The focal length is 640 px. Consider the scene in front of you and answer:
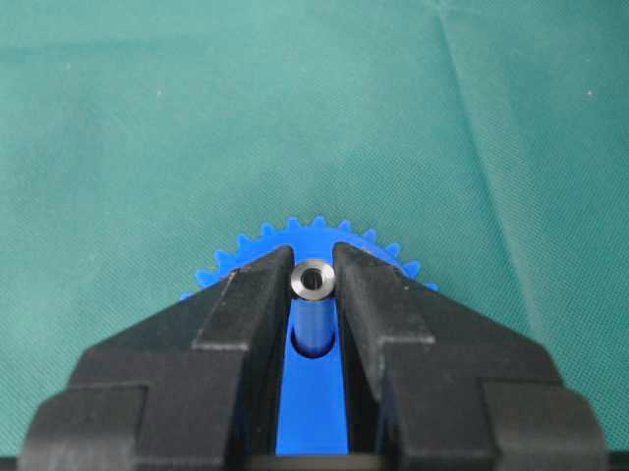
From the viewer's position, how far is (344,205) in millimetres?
242

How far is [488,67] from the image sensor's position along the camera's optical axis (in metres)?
0.271

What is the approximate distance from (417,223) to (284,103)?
75mm

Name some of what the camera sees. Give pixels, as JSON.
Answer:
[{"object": "shaft", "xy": [314, 279]}]

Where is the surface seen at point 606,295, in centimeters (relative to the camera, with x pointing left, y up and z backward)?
(-10.6, -1.8, -22.8)

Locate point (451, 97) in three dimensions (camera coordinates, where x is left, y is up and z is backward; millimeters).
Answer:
(-58, 61, -265)

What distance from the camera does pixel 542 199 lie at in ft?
0.799

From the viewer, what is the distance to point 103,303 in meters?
0.229

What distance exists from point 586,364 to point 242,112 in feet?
0.526

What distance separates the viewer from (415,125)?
258 millimetres

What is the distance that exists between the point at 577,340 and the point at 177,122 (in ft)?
0.566

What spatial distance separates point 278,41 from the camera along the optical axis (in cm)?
27.7

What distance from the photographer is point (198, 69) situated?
0.270 m

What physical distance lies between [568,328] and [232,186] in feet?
0.435

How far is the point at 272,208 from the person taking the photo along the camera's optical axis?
0.241 meters
